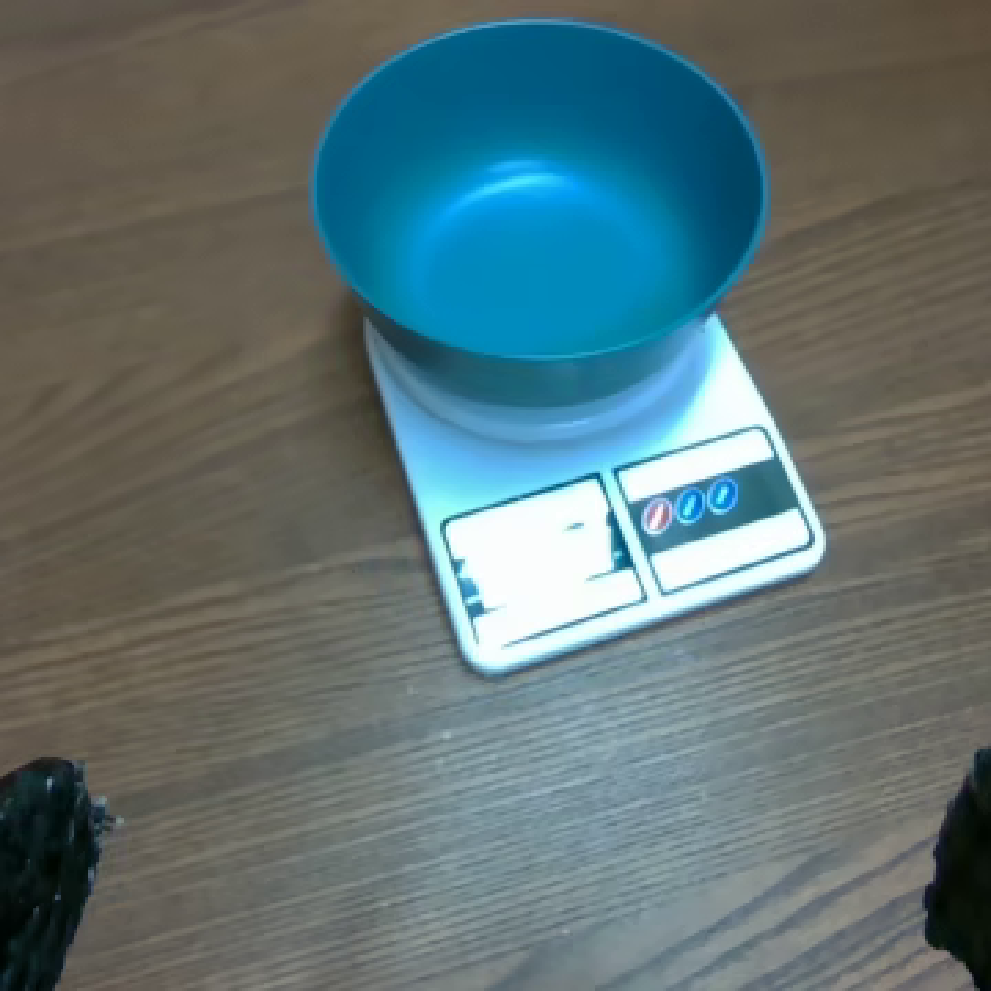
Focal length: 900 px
Looking at this frame, should the TCP go left to align with the scale at pixel (601, 414)?
A) Yes
B) No
B) No
what sideways move puts the gripper in line with the readout at pixel (543, 560)? Answer in mm. A rough figure will do.
right: 5 mm
How far is the scale at pixel (601, 414) beyond where the jaws currently end, along the gripper axis?
A) 261 mm
B) 134 mm
A) 261 mm
